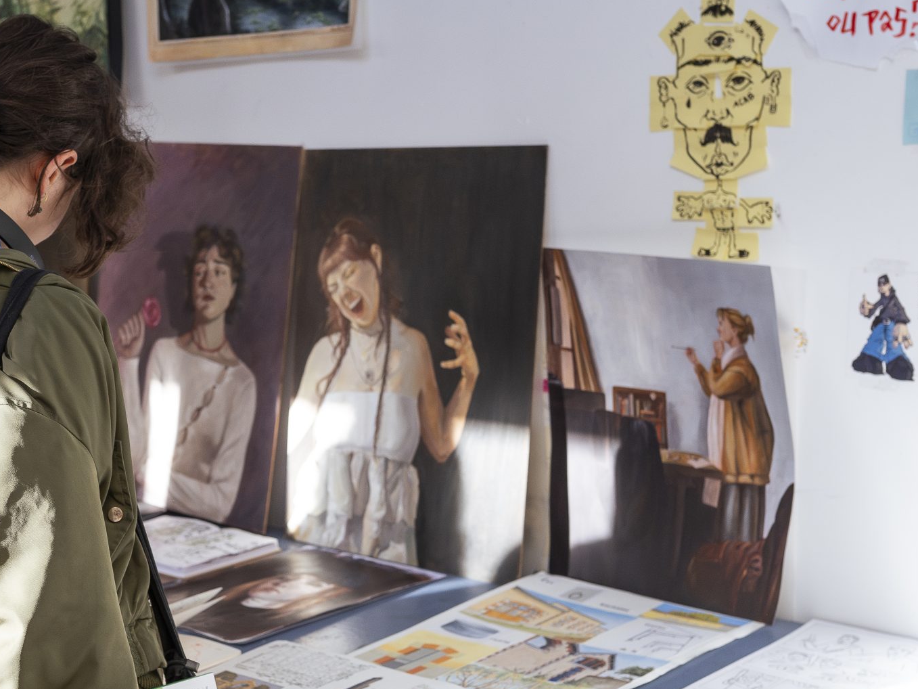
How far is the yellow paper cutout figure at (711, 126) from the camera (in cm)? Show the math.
Edge pixels: (721, 0), (719, 259)
Real span: about 36.1 cm
Span in the image = sqrt((721 - 719)^2 + (259 - 0)^2) = 259 px
Focal length: about 1380 px
Distance from the camera = focal length * real span / span in the image = 1380 * 36.1 / 259 = 192.3 cm
